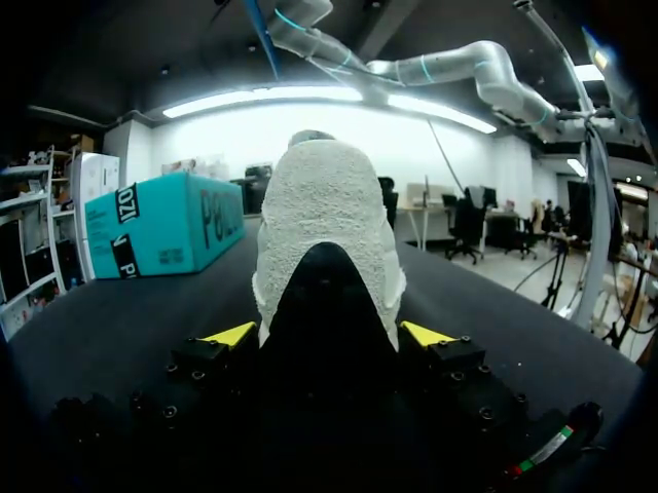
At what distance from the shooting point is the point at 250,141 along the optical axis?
2790 millimetres

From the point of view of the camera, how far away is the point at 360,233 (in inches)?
3.58

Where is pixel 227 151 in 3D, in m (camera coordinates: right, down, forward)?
(-1.534, -1.517, 2.766)

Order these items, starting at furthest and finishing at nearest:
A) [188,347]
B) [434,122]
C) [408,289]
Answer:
[434,122] → [408,289] → [188,347]

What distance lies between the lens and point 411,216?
2.957m

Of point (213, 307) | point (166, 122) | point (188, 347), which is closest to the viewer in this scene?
point (188, 347)

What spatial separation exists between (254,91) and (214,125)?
2.948ft

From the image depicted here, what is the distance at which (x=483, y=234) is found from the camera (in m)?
2.912

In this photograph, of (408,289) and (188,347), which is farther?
(408,289)

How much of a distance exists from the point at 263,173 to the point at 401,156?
219.1 centimetres

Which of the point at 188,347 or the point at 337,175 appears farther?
the point at 337,175

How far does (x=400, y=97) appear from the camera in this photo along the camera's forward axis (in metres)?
2.539

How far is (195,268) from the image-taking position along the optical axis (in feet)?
0.951

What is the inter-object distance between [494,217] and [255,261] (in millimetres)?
4472

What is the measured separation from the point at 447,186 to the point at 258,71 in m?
3.696

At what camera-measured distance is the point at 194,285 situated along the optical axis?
24.7 cm

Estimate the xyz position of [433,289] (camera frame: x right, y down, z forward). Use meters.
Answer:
(0.113, 0.040, 0.215)

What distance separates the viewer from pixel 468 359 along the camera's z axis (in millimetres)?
61

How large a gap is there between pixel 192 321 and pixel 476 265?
3206 millimetres

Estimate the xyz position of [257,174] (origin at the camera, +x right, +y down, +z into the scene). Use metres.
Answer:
(-0.942, -1.021, 2.606)

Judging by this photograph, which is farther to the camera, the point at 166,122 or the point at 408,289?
the point at 166,122

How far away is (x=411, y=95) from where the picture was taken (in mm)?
2492

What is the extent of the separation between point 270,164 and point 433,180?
2.698 m
